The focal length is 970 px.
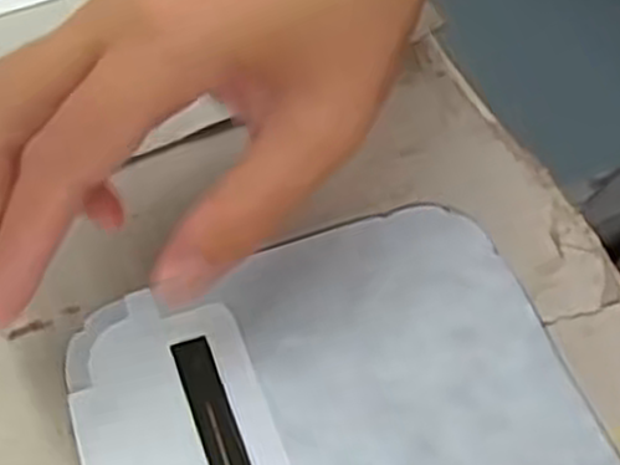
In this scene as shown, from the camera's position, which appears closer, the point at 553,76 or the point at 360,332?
the point at 360,332

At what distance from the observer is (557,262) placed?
0.957 feet

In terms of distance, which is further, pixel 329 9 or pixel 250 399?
pixel 250 399

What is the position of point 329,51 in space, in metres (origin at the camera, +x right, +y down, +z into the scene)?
(0.005, -0.044, 0.234)

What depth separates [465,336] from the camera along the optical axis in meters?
0.281

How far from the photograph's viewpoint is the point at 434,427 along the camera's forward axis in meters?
0.269

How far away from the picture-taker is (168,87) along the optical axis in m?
0.223

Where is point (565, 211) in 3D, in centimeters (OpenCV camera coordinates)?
(7.5, -0.7, 29.7)

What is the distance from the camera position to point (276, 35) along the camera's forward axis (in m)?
0.228

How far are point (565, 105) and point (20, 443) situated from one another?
1.336 m

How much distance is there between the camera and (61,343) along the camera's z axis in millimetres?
275

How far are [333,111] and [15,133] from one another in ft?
0.254

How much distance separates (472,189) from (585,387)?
0.066 m

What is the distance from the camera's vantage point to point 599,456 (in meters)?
0.262

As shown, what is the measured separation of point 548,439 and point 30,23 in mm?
219

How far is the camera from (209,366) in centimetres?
27.3

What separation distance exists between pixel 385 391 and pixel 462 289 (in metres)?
0.038

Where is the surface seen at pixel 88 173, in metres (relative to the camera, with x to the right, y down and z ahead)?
(-0.051, -0.014, 0.220)

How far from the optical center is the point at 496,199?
0.302m

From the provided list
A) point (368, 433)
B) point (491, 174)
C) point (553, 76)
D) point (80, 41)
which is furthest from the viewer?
point (553, 76)

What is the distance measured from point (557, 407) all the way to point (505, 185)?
69mm

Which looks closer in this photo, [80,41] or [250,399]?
[80,41]

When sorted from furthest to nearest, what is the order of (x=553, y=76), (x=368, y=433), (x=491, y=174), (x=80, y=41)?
(x=553, y=76)
(x=491, y=174)
(x=368, y=433)
(x=80, y=41)
